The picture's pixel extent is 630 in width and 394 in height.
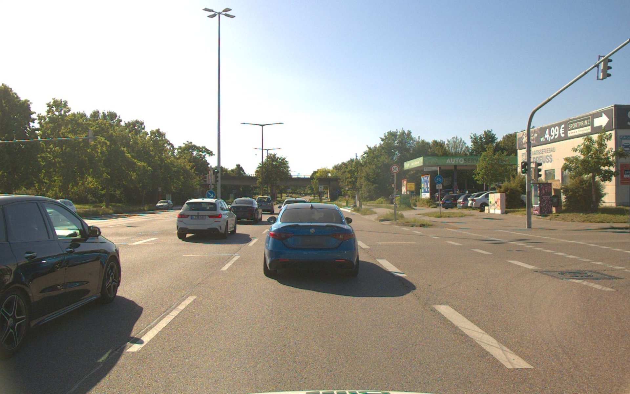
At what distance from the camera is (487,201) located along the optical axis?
4232 centimetres

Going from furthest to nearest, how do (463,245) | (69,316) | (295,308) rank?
(463,245)
(295,308)
(69,316)

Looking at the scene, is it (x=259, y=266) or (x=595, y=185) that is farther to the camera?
(x=595, y=185)

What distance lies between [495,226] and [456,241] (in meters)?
9.80

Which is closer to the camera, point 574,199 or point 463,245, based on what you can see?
point 463,245

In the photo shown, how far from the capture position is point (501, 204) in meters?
37.7

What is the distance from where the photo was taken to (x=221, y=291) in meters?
8.74

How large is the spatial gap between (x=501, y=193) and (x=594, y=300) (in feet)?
101

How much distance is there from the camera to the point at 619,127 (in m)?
32.9

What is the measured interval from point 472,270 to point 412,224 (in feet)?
62.8

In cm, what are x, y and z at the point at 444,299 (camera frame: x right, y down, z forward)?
(192, 155, 815)

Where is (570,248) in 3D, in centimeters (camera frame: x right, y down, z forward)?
(755, 158, 1598)

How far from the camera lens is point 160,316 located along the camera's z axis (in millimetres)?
6889

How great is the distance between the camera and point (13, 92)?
47242 mm

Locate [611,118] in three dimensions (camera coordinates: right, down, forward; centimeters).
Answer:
(1823, -450, 3320)

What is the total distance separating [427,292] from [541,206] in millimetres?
27150

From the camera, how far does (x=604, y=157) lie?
98.1 feet

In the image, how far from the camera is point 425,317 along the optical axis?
6924 mm

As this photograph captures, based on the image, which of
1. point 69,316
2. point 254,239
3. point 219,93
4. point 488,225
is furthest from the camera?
point 219,93

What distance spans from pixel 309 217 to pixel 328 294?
1.56 metres

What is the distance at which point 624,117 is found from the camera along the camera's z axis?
3290 centimetres

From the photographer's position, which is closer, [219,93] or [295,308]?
[295,308]

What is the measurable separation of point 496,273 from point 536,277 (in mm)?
813
